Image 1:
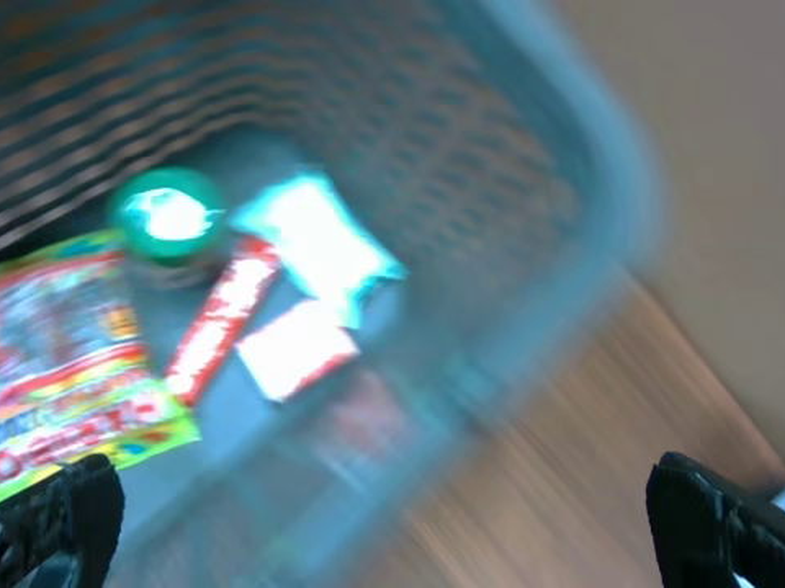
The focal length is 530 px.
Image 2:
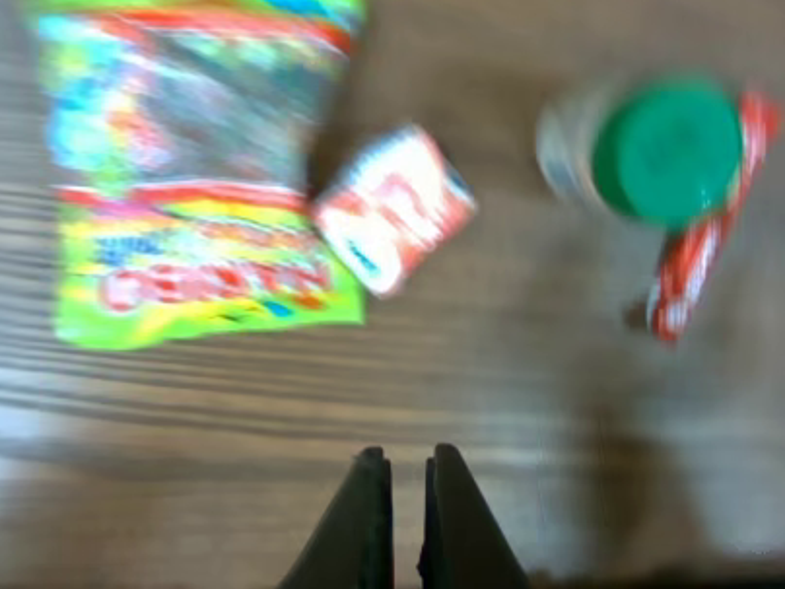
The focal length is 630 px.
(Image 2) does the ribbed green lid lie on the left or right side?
right
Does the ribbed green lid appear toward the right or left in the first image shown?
left
